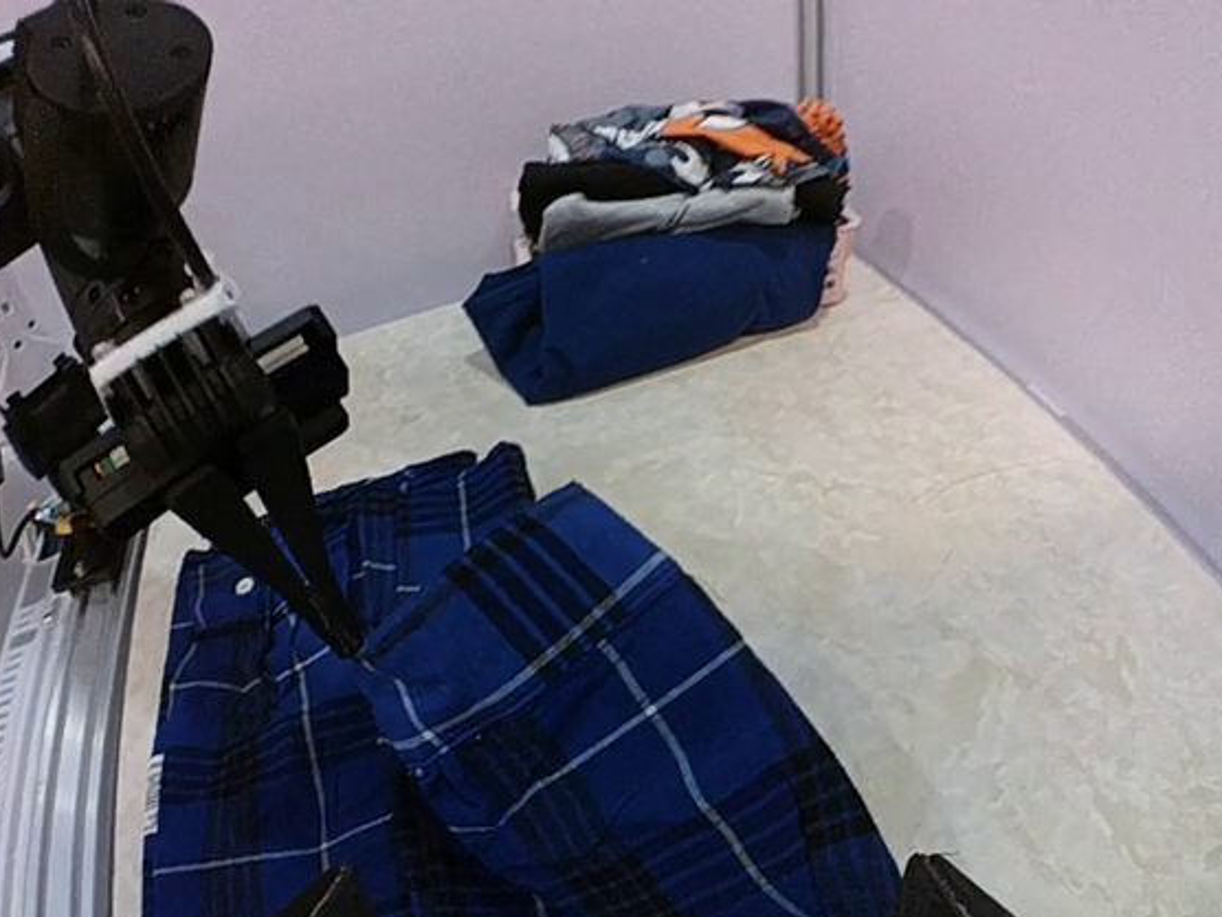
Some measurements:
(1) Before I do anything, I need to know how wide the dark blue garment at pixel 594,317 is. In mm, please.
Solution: Probably around 104 mm.
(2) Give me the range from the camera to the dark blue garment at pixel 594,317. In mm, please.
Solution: Around 557 mm.
